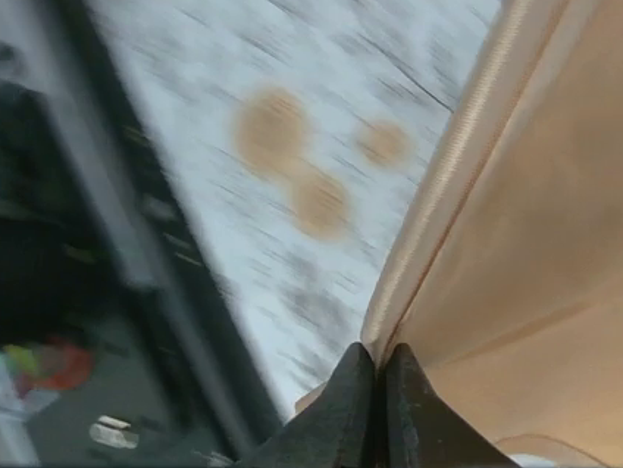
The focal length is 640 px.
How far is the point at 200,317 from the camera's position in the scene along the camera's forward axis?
12.27 inches

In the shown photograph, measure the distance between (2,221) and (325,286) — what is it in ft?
0.529

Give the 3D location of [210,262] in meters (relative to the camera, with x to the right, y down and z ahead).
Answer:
(-0.047, 0.014, 0.308)

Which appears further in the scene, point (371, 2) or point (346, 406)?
point (371, 2)

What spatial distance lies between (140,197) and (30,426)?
0.146 m

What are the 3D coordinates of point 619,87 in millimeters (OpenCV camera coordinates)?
(90, -43, 179)

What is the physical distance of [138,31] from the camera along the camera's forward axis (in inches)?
12.89

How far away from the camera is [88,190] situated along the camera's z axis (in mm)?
343

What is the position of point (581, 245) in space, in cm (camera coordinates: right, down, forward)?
(8.3, 0.3, 18.8)

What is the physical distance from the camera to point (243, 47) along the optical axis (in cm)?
29.8

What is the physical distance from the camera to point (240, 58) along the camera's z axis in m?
0.299

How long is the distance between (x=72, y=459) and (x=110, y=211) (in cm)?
13.3

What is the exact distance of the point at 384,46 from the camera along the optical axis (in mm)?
265

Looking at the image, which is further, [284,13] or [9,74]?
[9,74]

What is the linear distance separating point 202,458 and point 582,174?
223 mm

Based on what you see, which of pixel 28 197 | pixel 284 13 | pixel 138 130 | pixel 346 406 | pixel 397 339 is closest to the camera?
pixel 346 406

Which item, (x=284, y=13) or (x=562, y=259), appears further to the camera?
(x=284, y=13)

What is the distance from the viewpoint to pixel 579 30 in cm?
17.7

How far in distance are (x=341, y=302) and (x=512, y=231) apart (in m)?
0.104

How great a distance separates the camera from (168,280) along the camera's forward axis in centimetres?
32.1

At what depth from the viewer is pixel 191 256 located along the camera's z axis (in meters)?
0.313

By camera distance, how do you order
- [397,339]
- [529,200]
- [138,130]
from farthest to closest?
[138,130], [529,200], [397,339]

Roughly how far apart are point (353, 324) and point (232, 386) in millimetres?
71
